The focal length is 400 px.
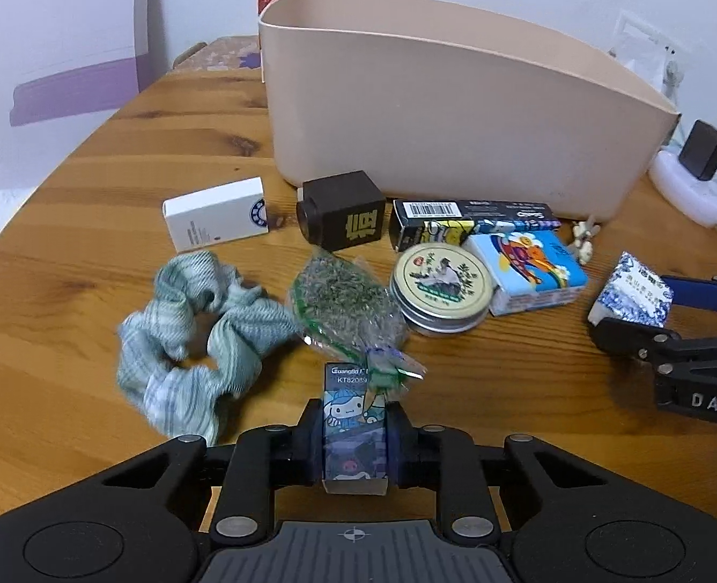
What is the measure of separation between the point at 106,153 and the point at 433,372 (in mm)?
341

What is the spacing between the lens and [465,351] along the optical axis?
0.20m

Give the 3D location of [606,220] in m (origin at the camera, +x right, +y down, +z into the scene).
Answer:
(0.198, -0.059, 0.274)

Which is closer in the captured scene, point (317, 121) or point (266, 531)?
point (266, 531)

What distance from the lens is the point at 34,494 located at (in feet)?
0.40

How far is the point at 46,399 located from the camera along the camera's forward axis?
0.512 ft

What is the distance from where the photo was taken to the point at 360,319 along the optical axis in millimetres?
156

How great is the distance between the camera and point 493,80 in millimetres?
182

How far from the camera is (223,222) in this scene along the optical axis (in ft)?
0.73

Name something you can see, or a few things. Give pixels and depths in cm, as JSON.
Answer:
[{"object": "small cartoon-printed box", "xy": [355, 436], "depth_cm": 11.8}, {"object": "wooden table", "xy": [88, 189], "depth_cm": 26.9}]

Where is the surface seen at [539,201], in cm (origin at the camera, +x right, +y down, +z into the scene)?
(12.5, -6.4, 25.3)

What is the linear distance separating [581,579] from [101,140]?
45.2 cm

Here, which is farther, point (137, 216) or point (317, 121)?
point (137, 216)

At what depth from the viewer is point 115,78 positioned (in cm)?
52.1

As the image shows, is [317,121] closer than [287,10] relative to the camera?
Yes

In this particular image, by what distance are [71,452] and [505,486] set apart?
183mm

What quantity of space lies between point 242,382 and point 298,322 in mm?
34

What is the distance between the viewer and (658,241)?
28.4 cm
